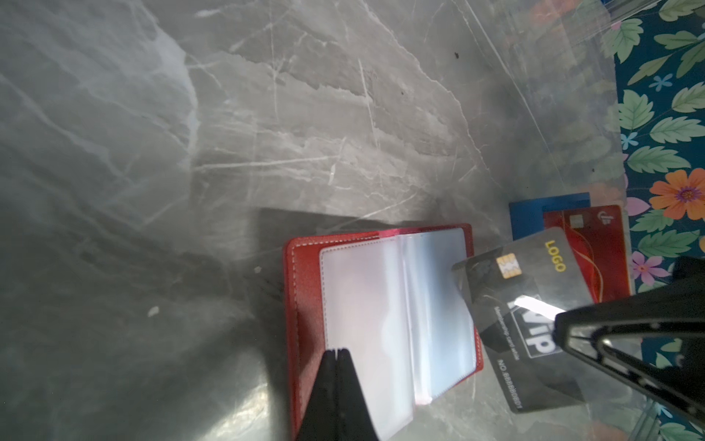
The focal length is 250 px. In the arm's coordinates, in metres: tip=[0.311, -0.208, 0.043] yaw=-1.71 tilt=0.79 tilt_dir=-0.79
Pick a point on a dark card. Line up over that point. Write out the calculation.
Dark card: at (537, 293)
Spot straight below the gripper: (338, 364)
Error right in the picture ≈ 0.112 m
Error up in the picture ≈ 0.019 m
Picture right, in the arm's axes = (cos(yaw), sin(yaw)) = (cos(-1.71), sin(-1.71)) = (-0.139, -0.990)
Picture up, in the arm's axes = (-sin(yaw), cos(yaw)) = (0.990, -0.139)
Move = error right × picture right + error up × picture up = 0.112 × (-0.139, -0.990) + 0.019 × (0.990, -0.139) = (0.003, -0.114) m
Target = tip + move = (0.311, -0.208) + (0.003, -0.114) = (0.314, -0.322) m
Distance to move = √(0.003² + (-0.114)²) = 0.114 m
Lined up already (within 0.02 m)? 0.114 ≥ 0.02, so no
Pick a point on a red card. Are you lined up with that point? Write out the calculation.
Red card: at (602, 252)
Spot straight below the gripper: (338, 364)
Error right in the picture ≈ 0.246 m
Error up in the picture ≈ 0.040 m
Picture right, in the arm's axes = (cos(yaw), sin(yaw)) = (cos(-1.71), sin(-1.71)) = (-0.139, -0.990)
Picture up, in the arm's axes = (-sin(yaw), cos(yaw)) = (0.990, -0.139)
Move = error right × picture right + error up × picture up = 0.246 × (-0.139, -0.990) + 0.040 × (0.990, -0.139) = (0.005, -0.249) m
Target = tip + move = (0.311, -0.208) + (0.005, -0.249) = (0.316, -0.457) m
Distance to move = √(0.005² + (-0.249)²) = 0.249 m
Lined up (within 0.02 m)? 0.249 ≥ 0.02, so no
